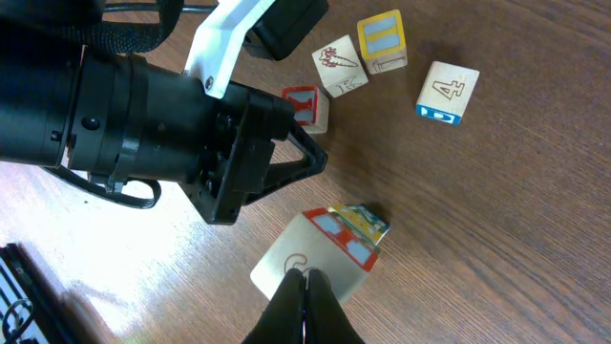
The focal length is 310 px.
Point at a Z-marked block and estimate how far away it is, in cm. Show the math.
Position in the image: (451, 81)
Endpoints: (436, 120), (457, 65)
Apparent size = sqrt((457 - 436)^2 + (120 - 65)^2) = 59 px
True size ≈ 3.8 cm
Depth = focal length * true size / apparent size = 310 * 3.8 / 59 = 20.0 cm
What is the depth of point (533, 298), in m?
0.20
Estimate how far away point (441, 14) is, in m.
0.23
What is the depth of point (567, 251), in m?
0.20
